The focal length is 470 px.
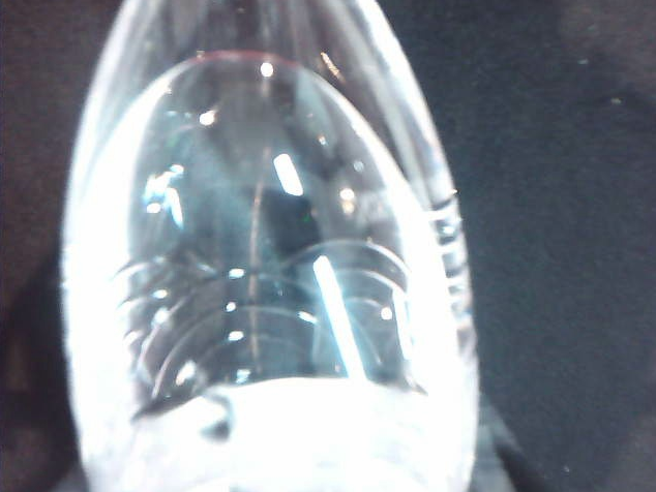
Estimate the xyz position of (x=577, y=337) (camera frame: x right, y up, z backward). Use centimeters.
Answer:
(6.0, -2.2, -11.2)

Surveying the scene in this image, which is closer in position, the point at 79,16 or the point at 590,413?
the point at 79,16

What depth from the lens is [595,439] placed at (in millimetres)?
120

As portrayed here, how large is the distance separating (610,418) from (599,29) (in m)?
0.09

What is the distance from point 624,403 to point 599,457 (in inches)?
0.65

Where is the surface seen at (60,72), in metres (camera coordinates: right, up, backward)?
(-0.055, 0.036, -0.099)

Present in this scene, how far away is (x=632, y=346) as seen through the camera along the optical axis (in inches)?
4.44

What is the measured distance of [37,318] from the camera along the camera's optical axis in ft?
0.37

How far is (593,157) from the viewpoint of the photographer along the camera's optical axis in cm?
10.1

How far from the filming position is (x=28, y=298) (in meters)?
0.11

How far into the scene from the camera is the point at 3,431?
123mm

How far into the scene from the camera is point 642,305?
0.360ft

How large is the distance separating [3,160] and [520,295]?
120 mm

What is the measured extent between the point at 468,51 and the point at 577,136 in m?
0.03

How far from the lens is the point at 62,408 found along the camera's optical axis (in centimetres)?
12.1

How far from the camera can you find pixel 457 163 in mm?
102

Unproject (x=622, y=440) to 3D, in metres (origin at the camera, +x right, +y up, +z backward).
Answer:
(0.076, -0.050, -0.120)

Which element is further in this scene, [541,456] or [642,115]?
[541,456]

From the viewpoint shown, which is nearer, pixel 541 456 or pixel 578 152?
pixel 578 152

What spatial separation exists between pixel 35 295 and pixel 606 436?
0.476 feet
